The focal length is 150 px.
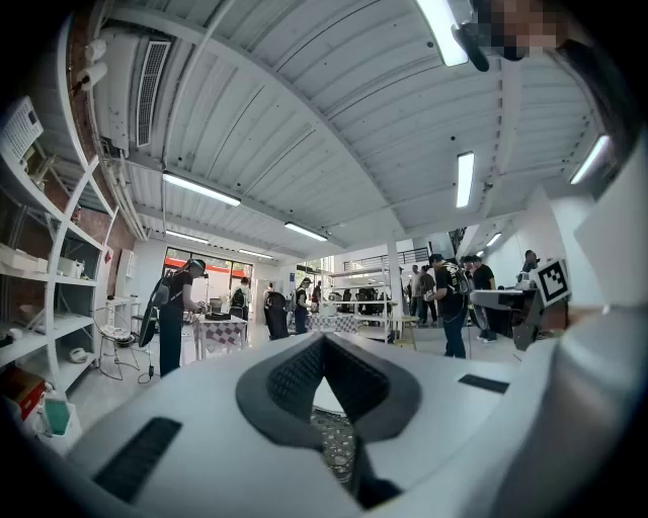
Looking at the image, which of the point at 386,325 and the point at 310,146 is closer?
the point at 310,146

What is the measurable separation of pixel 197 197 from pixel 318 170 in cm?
242.3

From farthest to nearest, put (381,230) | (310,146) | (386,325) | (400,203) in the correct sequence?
1. (381,230)
2. (386,325)
3. (400,203)
4. (310,146)

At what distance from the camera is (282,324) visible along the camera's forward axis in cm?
133.5

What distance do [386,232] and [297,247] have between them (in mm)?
2927

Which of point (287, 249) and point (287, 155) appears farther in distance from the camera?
point (287, 249)

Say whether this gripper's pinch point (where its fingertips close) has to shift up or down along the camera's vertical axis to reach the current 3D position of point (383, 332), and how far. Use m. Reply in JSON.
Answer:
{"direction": "down", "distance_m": 1.870}

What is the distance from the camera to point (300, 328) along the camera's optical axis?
2934 millimetres

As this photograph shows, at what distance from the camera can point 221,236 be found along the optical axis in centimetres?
376.3

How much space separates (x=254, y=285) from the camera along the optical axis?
5.381 metres

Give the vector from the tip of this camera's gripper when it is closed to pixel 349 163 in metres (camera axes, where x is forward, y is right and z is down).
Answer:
(1.610, 0.336, -1.229)

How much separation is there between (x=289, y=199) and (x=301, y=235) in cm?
160.2

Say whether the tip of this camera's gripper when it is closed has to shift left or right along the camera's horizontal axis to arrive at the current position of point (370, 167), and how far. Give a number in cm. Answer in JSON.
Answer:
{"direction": "right", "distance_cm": 68.5}

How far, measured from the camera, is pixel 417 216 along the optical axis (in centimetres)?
315.4

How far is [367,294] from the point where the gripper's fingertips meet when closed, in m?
4.586

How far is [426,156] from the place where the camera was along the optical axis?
5.377ft

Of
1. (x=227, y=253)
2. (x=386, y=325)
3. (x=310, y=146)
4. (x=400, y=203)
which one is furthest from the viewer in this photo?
(x=227, y=253)

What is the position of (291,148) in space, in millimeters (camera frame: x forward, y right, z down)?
(1678, -396, -1387)

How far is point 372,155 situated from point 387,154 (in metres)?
0.208

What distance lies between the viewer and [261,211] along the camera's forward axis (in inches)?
108.80

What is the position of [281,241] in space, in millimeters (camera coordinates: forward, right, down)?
(4719, -1274, -503)

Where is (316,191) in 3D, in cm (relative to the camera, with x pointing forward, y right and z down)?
(255.7, -10.4, -115.3)

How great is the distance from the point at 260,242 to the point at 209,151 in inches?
131.99

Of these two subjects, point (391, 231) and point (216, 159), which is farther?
point (391, 231)

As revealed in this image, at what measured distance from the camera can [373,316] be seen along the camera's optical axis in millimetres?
3877

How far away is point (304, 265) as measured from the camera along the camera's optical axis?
5.298 m

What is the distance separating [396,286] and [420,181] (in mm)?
2579
